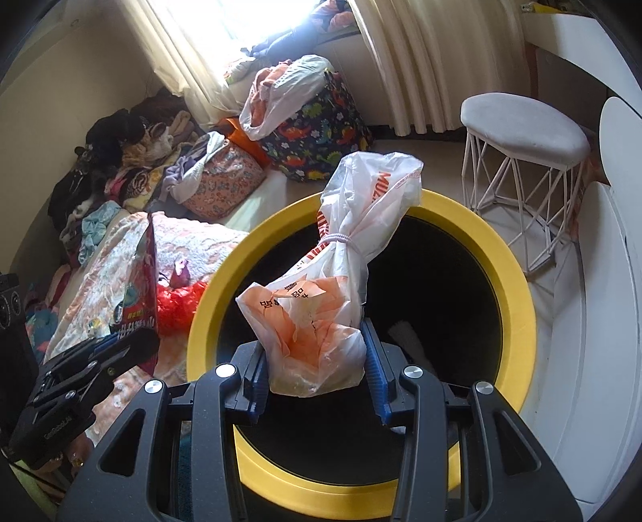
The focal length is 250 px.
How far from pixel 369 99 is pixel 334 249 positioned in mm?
1247

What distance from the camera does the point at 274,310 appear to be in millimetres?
93

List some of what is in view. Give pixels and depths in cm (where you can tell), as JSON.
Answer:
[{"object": "white wire stool", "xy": [522, 133]}, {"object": "yellow-rimmed black trash bin", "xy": [518, 289], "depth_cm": 12.2}]

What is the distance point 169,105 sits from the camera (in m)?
1.310

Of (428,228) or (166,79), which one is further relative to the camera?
(166,79)

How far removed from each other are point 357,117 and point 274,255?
3.571ft

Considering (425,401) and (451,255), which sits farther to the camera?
(451,255)

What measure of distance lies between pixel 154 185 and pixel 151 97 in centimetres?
81.9

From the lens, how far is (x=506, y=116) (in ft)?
1.168

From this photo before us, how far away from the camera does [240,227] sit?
127.6 cm

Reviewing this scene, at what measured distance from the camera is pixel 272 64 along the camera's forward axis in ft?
3.546

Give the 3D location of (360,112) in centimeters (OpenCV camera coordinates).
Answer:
(22.2, -80.4, 112.2)

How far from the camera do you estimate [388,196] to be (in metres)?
0.146

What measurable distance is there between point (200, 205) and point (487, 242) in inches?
58.09

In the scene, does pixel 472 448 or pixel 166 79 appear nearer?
pixel 472 448

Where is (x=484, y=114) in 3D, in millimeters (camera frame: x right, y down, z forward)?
(379, -342, 390)

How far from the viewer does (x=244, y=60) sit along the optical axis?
1.152m

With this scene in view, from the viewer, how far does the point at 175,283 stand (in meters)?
0.280
